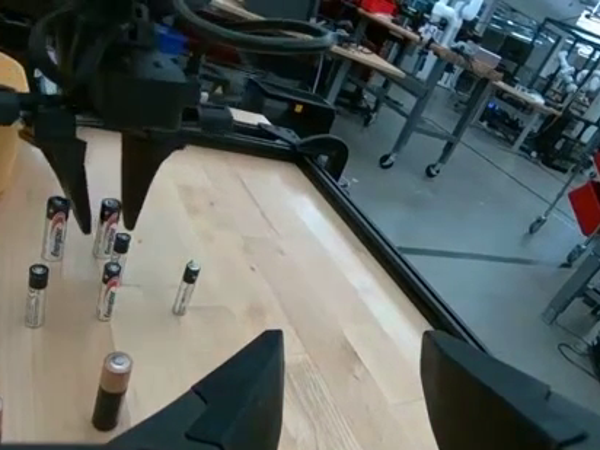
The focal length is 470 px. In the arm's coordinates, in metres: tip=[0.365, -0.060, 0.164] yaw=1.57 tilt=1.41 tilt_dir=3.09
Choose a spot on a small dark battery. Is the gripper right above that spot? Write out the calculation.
Small dark battery: pixel (117, 366)
Where the gripper would land: below the image
Error right in the image ≈ -0.070 m
Error up in the image ≈ 0.082 m
Image right, in the arm's axes = (cos(yaw), sin(yaw)) = (cos(1.57), sin(1.57)) = (0.001, 1.000)
Image up, in the arm's axes = (-sin(yaw), cos(yaw)) = (-1.000, 0.001)
Move = error right × image right + error up × image up = -0.070 × (0.001, 1.000) + 0.082 × (-1.000, 0.001) = (-0.082, -0.070) m
Goal = tip + move = (0.365, -0.060) + (-0.082, -0.070) = (0.283, -0.130) m
Length of the move = √((-0.082)² + (-0.070)²) = 0.108 m
Lined up (within 0.02 m)? 0.108 ≥ 0.02, so no
